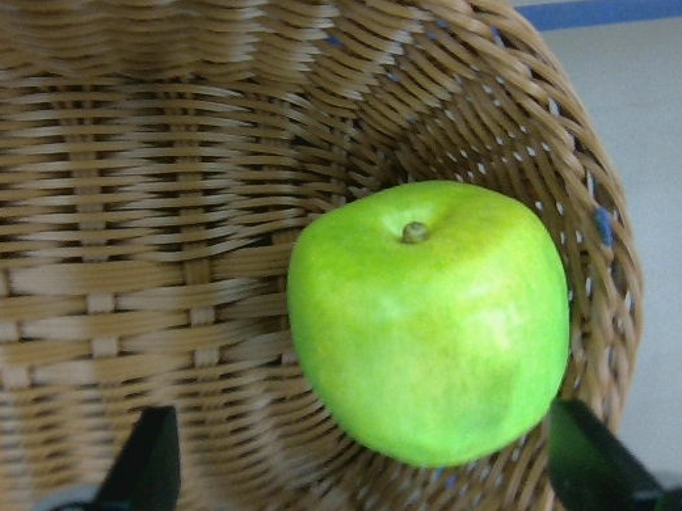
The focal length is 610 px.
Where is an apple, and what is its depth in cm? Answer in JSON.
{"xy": [432, 320], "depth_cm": 15.1}
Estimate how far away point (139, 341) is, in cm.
21.5
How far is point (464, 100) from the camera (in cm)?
18.3
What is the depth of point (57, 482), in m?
0.22
